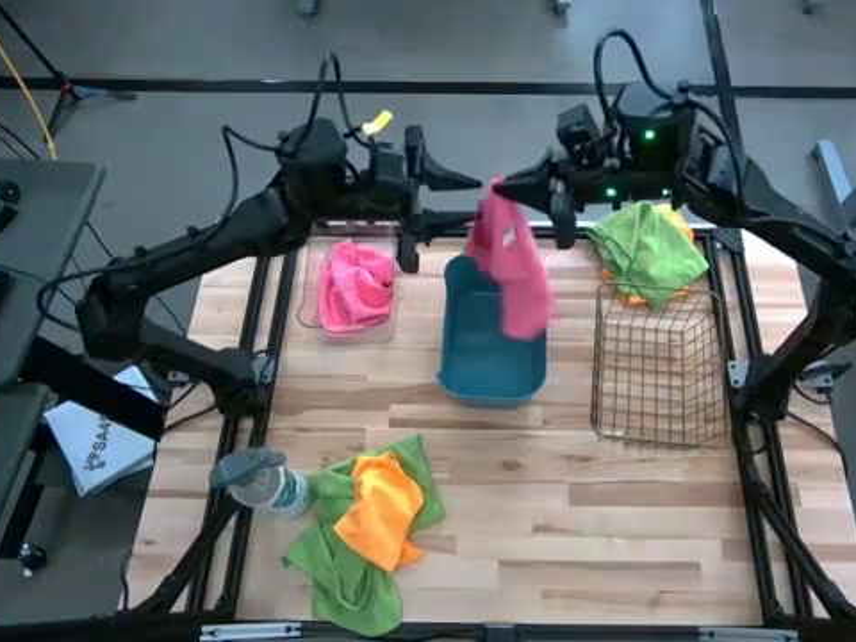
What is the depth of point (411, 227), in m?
0.675
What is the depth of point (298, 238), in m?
0.681
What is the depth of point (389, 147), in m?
0.635
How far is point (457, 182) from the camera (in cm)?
70.3
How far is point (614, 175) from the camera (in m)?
0.613
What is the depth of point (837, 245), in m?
0.619
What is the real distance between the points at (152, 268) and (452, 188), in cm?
36.1
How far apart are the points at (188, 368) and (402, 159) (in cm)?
46.4
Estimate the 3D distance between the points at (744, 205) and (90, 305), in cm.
75.4
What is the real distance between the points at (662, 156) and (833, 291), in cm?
26.8
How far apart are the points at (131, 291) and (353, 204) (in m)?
0.267
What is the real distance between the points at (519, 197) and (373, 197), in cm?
16.8
